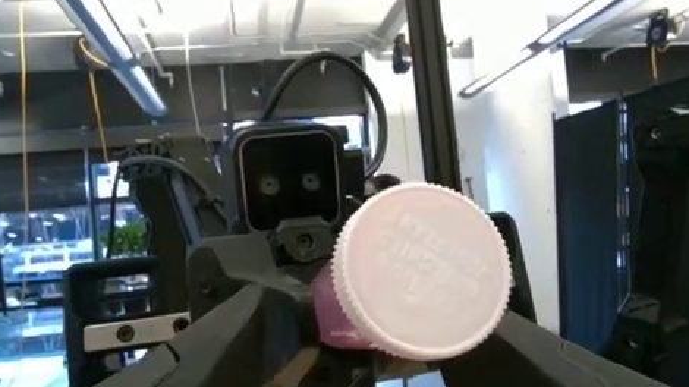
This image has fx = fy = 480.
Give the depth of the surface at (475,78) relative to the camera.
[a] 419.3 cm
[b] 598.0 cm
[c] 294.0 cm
a
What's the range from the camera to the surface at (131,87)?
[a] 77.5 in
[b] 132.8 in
b
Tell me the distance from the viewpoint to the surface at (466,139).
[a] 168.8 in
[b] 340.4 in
a
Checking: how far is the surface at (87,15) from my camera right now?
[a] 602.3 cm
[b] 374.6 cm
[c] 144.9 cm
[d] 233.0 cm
d
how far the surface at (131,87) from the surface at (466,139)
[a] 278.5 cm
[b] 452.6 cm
a
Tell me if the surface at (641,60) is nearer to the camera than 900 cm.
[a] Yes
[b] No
a
